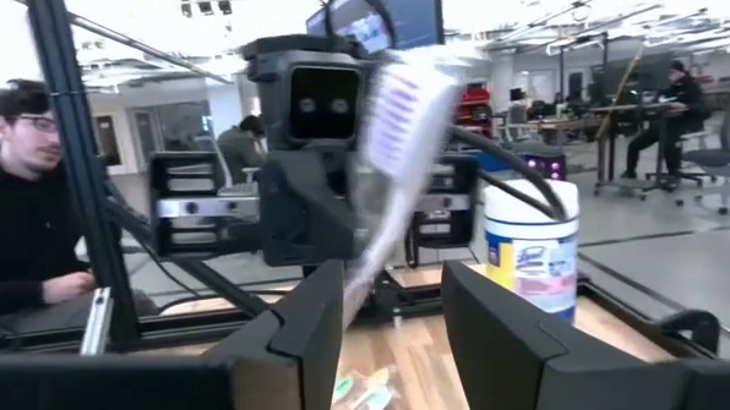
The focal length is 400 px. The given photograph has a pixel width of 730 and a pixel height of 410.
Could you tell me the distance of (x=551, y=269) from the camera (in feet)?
1.517

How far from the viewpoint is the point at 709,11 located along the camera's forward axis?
15.258 ft

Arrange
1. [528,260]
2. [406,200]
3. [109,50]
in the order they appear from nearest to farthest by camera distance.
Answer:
[406,200], [528,260], [109,50]

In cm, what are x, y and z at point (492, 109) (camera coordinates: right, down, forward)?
(170.3, -127.2, 534.8)

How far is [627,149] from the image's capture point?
4.786 m

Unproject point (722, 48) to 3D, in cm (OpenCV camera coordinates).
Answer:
(410.0, -180.1, 466.9)

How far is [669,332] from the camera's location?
19.66 inches

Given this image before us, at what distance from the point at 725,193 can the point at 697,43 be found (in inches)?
74.48

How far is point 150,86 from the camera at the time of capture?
178.10 inches

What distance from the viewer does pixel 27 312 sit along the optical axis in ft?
2.251

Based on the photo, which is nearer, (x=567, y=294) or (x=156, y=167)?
(x=156, y=167)

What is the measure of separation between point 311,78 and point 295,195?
7.0 cm

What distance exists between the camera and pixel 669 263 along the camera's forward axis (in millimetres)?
2770

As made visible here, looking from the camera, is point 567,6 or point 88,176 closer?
point 88,176

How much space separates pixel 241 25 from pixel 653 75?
4479 mm

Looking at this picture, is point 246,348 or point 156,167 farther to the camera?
point 156,167

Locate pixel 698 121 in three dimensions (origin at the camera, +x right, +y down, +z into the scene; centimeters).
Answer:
(340.5, -85.0, 412.3)

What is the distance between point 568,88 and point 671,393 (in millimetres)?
5882

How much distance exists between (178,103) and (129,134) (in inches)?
25.85

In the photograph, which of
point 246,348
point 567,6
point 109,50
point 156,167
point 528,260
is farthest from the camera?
point 567,6

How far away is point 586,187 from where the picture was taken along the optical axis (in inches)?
197.74

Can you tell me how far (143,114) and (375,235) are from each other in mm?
5169

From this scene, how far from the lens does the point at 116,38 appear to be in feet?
14.331
